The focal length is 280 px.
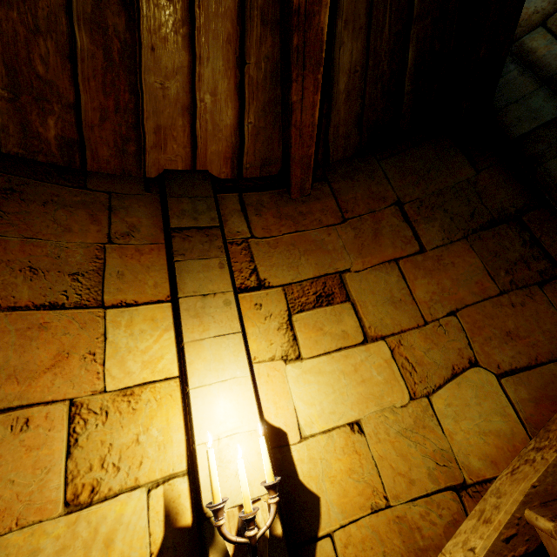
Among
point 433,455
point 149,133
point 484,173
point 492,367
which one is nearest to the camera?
point 433,455

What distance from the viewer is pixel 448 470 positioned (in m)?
2.15

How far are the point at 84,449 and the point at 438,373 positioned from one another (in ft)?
8.86

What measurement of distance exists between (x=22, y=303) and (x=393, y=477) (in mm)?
3014

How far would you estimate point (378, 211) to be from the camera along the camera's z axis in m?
3.10

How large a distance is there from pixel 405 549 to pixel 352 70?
3828mm

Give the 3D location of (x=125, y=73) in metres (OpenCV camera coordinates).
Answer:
(-1.15, -1.55, 2.11)

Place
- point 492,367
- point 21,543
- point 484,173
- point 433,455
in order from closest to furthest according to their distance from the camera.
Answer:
point 21,543, point 433,455, point 492,367, point 484,173

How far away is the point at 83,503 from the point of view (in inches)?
65.0

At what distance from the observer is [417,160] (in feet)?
10.5

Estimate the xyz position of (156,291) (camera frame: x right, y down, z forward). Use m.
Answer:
(-1.07, 0.11, 2.43)

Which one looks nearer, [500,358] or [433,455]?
[433,455]

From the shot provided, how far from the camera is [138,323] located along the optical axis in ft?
7.40

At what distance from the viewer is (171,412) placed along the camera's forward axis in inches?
80.3

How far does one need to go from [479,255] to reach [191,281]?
107 inches

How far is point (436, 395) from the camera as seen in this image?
2350mm

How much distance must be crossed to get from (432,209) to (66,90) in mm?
3427

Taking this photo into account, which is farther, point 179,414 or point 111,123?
point 111,123

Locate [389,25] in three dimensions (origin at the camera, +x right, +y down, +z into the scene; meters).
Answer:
(0.90, -2.06, 2.27)

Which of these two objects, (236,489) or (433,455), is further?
(433,455)

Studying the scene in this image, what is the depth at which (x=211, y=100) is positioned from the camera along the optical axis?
8.00ft

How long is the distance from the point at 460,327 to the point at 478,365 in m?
0.33

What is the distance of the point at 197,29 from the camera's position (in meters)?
1.98
